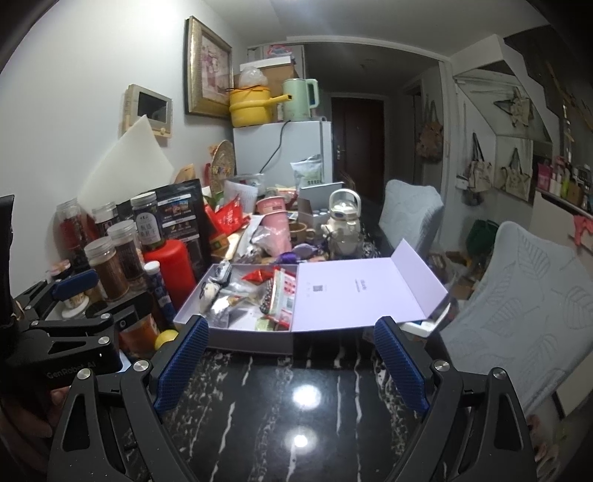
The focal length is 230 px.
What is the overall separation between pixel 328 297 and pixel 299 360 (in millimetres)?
127

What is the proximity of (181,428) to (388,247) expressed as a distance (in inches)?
29.78

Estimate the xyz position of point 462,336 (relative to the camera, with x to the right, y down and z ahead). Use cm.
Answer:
(47.9, 23.4, 47.6)

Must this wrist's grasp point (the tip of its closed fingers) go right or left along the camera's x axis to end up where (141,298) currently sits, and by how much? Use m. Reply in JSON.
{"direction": "left", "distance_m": 0.108}

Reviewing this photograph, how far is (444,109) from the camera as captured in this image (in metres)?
1.329

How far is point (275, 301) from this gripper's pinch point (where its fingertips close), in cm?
31.7

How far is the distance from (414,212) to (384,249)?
0.180 meters

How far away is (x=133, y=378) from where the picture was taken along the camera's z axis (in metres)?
0.062

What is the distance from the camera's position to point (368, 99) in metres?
3.085

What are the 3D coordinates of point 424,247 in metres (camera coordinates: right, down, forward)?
(0.400, -0.016, 0.603)

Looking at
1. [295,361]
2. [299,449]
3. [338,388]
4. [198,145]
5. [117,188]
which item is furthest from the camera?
[198,145]

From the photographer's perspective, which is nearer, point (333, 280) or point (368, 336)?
point (368, 336)

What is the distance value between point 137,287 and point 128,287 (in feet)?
0.108

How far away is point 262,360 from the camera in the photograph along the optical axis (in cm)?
36.5

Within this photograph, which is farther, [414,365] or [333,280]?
[333,280]

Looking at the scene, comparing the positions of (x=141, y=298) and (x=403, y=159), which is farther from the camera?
(x=403, y=159)

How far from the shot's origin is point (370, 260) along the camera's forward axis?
51.0 centimetres

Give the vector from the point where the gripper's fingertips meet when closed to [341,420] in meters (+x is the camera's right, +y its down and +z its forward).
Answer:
(0.068, 0.199, 0.124)

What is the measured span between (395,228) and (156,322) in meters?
0.837

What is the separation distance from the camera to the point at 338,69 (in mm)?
2010

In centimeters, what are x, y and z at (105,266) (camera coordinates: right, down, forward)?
(-31.2, 2.3, 28.8)

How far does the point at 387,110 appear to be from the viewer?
10.121ft

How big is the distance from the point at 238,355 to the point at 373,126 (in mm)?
4028

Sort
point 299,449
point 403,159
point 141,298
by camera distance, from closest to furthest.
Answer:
point 141,298, point 299,449, point 403,159

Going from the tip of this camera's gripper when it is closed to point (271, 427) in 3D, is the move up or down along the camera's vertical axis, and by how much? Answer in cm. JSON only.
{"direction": "down", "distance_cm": 20.6}

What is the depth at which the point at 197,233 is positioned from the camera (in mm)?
536

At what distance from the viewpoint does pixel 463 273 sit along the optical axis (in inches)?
57.95
